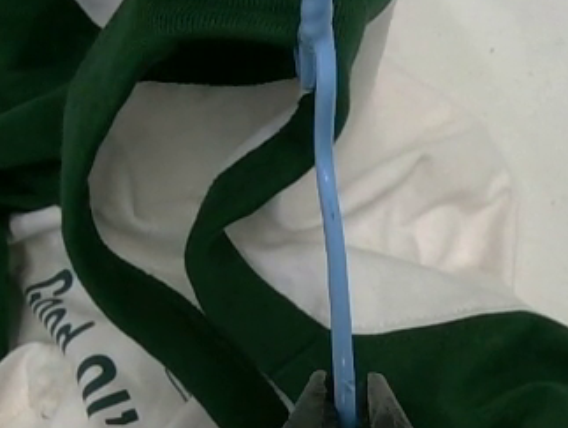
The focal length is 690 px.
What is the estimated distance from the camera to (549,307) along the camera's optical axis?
264 mm

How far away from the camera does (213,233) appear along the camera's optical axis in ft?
0.693

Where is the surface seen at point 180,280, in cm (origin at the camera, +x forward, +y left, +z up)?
(22.7, 3.3, -2.2)

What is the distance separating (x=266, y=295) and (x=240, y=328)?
0.014 m

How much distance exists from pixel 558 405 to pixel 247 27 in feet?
0.445

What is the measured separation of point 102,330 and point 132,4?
0.421ft

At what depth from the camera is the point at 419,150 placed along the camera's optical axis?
29.4cm

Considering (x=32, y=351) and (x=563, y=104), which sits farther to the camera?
(x=563, y=104)

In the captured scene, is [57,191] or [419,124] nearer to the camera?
[57,191]

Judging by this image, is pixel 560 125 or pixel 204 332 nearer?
pixel 204 332

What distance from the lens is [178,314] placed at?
0.678 ft

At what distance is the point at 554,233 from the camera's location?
276mm

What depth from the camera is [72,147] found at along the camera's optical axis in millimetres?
164

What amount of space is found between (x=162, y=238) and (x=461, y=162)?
5.13 inches

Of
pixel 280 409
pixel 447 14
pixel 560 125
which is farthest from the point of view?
pixel 447 14

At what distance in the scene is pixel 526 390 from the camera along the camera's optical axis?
193 millimetres

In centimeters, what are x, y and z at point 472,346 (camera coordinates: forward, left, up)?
(20.3, -5.7, -4.0)

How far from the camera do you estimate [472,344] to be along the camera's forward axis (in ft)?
0.669

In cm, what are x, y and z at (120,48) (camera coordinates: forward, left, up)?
(14.9, 3.3, 3.3)

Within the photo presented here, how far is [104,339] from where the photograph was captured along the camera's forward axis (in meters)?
0.238

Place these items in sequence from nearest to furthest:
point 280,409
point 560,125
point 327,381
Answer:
1. point 327,381
2. point 280,409
3. point 560,125

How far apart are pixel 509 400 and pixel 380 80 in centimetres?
16.8

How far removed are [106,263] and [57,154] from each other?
89mm
